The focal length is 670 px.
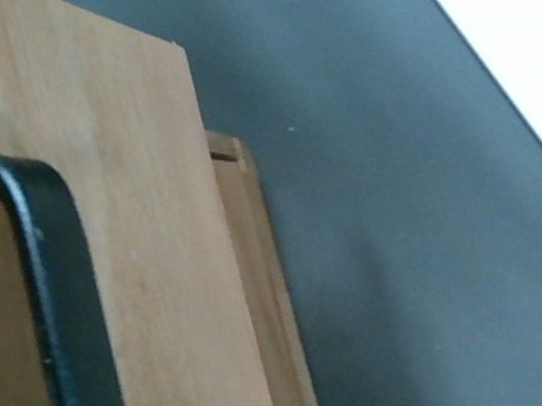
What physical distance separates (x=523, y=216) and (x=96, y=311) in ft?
0.894

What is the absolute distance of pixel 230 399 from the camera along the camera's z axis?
212 millimetres

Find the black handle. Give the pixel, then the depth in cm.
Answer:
(70, 354), 12.5 cm

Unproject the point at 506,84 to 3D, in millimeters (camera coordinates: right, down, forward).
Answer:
(125, -63, 352)

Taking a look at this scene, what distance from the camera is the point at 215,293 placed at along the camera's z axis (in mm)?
225

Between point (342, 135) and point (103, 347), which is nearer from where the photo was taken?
point (103, 347)

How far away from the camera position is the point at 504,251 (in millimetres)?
352

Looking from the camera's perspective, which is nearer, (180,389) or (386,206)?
(180,389)

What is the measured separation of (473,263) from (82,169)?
235 mm

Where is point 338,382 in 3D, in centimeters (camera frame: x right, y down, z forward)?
(4.2, 11.1, 40.5)

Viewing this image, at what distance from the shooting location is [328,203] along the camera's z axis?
0.413 meters

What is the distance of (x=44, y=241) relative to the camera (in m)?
0.131

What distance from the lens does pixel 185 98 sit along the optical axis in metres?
0.250

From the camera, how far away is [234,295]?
232mm

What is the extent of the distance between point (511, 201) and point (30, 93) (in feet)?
0.822

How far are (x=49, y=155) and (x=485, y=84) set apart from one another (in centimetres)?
25.0

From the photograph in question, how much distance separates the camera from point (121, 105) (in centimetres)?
22.2

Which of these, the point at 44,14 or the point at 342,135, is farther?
the point at 342,135
